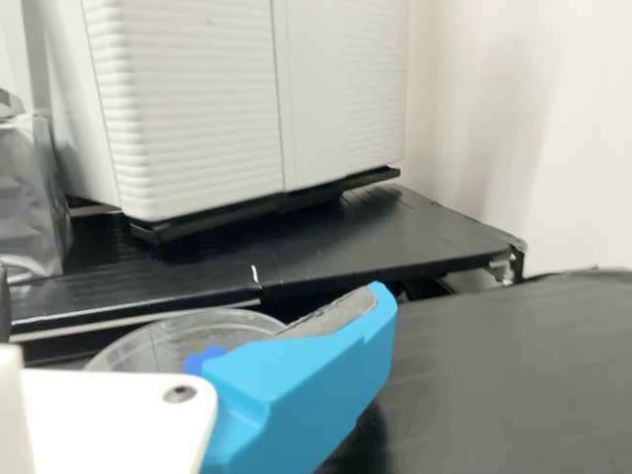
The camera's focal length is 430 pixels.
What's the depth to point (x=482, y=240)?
34.3cm
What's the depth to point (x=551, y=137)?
36.8cm
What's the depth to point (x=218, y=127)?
32.9cm
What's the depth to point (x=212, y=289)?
28.8cm
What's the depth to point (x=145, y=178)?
30.2cm
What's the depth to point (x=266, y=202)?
38.4cm
